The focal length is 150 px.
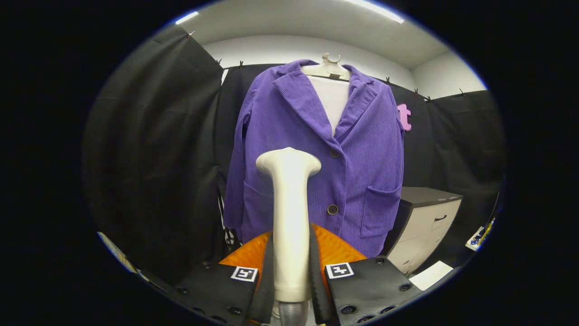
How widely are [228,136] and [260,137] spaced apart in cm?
82.3

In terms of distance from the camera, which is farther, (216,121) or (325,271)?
(216,121)

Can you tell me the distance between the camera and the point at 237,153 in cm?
31.9

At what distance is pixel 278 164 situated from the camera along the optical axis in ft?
0.533

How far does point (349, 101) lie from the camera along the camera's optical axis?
0.301 m

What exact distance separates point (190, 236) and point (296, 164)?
1.067 m

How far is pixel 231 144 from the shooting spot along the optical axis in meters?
0.994

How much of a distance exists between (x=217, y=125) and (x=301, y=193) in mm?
1109

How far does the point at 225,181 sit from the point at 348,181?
96.6 cm

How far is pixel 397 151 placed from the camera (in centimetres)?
30.7

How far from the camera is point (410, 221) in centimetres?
32.2

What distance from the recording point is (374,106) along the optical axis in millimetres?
308

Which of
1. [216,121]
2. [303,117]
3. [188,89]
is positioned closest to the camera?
[303,117]

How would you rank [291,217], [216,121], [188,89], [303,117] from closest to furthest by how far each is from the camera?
[291,217]
[303,117]
[188,89]
[216,121]

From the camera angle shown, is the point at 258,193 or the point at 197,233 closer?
the point at 258,193

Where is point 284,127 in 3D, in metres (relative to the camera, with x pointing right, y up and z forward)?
(-0.017, 0.101, 0.304)

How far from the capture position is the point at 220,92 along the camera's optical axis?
98.5cm

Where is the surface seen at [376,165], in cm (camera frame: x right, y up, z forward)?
(19.1, 0.8, 30.1)

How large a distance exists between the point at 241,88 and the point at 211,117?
1.210ft

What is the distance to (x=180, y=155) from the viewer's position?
0.672 m

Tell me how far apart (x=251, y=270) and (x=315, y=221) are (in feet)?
0.792

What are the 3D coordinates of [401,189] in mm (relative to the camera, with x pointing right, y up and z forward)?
(511, -108, 550)

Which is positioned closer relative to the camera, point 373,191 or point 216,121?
point 373,191
